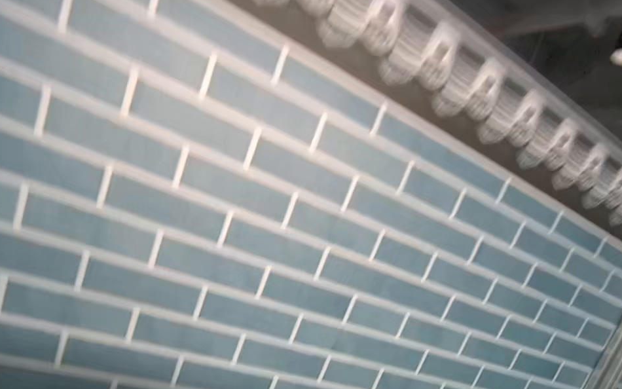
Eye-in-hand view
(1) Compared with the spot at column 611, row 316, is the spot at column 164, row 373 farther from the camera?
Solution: no
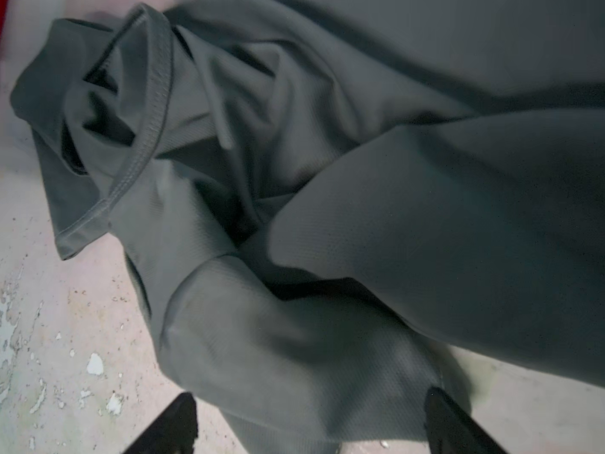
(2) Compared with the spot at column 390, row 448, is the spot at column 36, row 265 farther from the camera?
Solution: yes
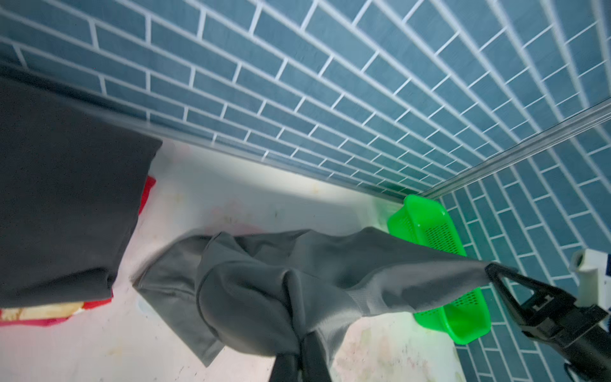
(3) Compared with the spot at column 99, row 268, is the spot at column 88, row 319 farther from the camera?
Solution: yes
